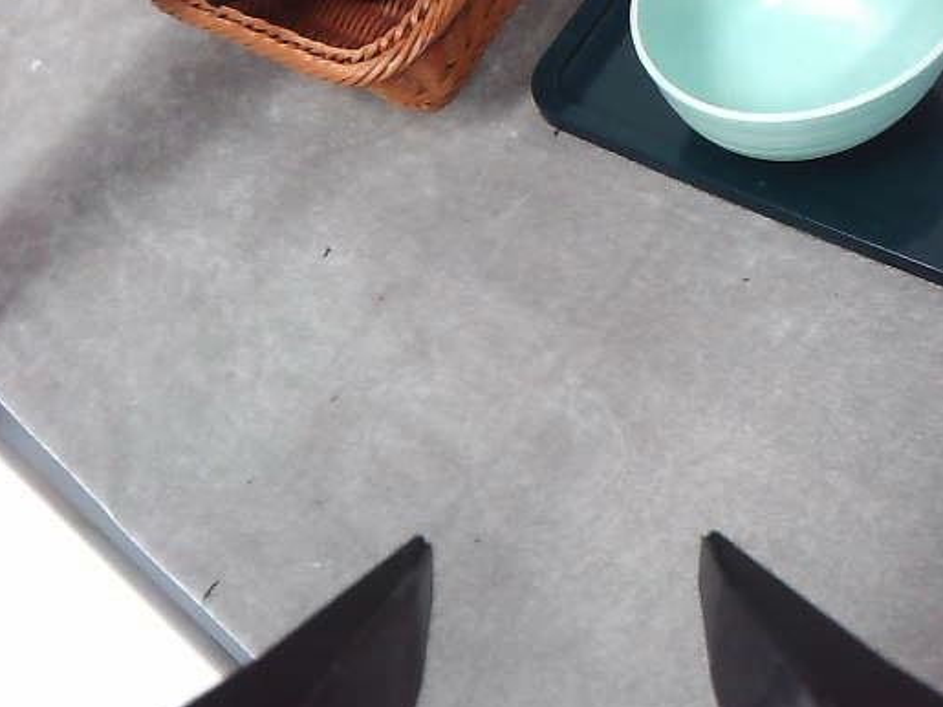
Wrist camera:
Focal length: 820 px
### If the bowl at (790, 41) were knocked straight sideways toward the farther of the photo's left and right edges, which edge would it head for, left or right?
Left.

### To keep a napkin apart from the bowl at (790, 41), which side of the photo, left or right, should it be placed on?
Left.

